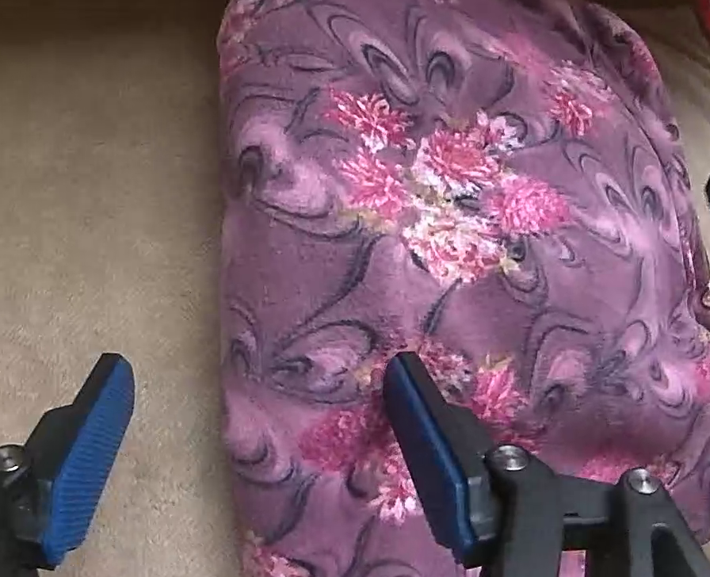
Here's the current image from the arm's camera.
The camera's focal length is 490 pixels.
> I want to know how far the surface at x=61, y=21 is from the camera. I need it in millimeters.
It's 173 mm away.
> Is the surface at x=29, y=236 located more distant from the camera compared to the surface at x=231, y=323? (yes/no)
Yes.
> I'd like the distance from the camera to the surface at x=303, y=76. I need it in millimeters.
Around 132 mm.
> i need the depth for the surface at x=157, y=569
I need it in millimeters.
Approximately 133 mm.
